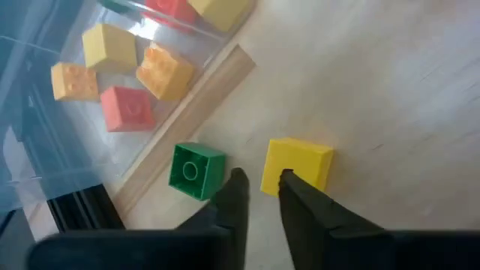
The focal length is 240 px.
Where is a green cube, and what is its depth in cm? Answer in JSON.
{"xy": [196, 172], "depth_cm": 16.5}
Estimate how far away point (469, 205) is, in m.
0.114
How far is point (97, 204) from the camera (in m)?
0.250
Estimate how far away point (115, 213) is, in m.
0.247
